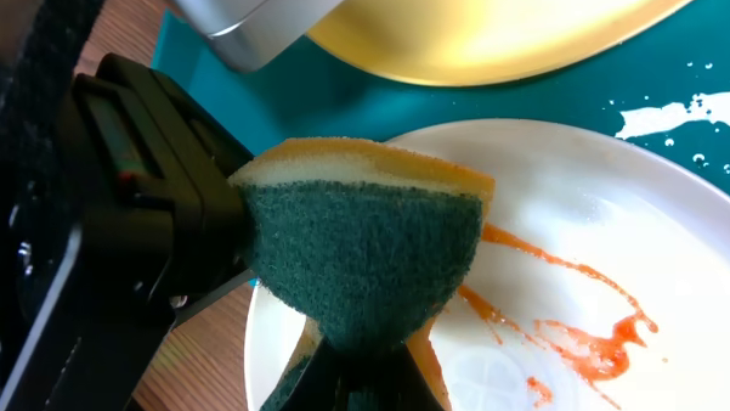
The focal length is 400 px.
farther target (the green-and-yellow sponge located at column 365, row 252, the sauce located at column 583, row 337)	The sauce
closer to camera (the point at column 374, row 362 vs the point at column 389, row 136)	The point at column 374, row 362
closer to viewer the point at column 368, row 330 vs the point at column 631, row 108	The point at column 368, row 330
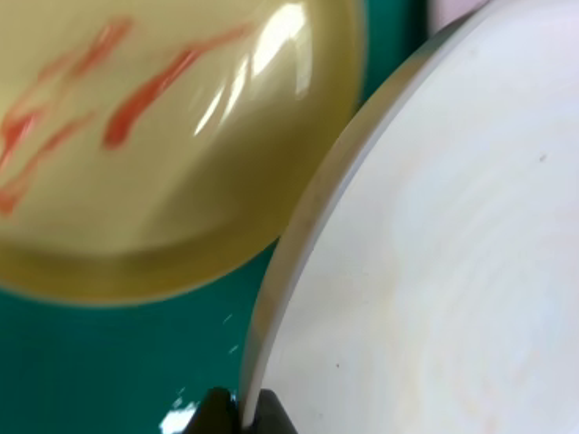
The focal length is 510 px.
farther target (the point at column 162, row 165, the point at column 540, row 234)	The point at column 162, row 165
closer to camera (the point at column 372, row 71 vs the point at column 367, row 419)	The point at column 367, row 419
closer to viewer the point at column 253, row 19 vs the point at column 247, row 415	The point at column 247, row 415
